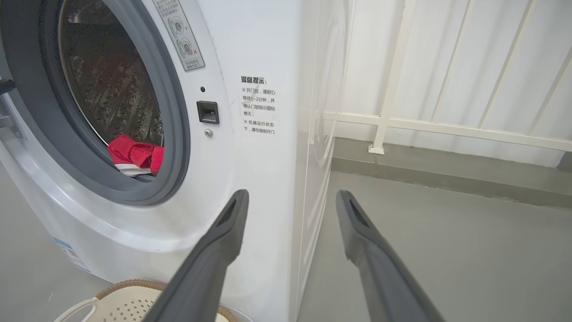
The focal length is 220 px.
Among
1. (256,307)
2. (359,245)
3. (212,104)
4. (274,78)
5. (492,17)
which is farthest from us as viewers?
(492,17)

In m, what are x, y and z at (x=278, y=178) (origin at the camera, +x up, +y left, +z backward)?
(-0.017, 0.007, -0.207)

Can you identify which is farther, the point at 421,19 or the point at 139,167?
the point at 421,19

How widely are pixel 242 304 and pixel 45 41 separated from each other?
0.498 metres

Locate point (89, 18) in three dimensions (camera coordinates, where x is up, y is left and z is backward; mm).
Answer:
(254, 351, -370)

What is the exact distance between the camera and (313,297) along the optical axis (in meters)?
0.503

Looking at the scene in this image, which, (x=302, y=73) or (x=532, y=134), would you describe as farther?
(x=532, y=134)

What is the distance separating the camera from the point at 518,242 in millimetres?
641

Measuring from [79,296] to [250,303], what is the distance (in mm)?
471

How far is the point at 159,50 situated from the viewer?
20.2cm

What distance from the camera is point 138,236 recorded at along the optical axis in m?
0.367

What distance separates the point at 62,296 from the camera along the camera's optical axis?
484mm

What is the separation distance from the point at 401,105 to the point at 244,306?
99.3 centimetres

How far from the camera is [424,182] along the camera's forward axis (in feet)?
3.020

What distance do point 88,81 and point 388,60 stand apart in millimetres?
977

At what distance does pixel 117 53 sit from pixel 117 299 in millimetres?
519

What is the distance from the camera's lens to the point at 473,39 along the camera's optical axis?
80.3 cm

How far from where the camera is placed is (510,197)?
0.841 meters

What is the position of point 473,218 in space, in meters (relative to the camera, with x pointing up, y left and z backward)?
(-0.197, -0.644, -0.739)

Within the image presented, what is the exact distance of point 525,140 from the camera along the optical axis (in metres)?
0.850

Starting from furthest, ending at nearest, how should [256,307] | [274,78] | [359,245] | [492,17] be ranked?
1. [492,17]
2. [256,307]
3. [274,78]
4. [359,245]

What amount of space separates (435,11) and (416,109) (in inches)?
14.83
